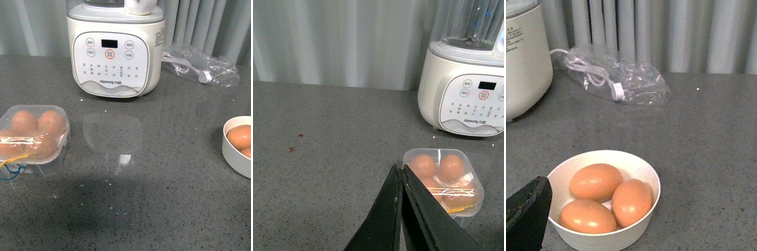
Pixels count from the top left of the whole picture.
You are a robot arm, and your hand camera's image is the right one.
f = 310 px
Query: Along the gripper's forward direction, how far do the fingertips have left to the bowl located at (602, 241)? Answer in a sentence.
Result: For the fingertips to be even with the bowl located at (602, 241), the arm must advance 10.0 cm.
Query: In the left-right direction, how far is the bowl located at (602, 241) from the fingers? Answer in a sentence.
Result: The lateral move that lines the hand up with the bowl located at (602, 241) is 4.5 cm to the left.
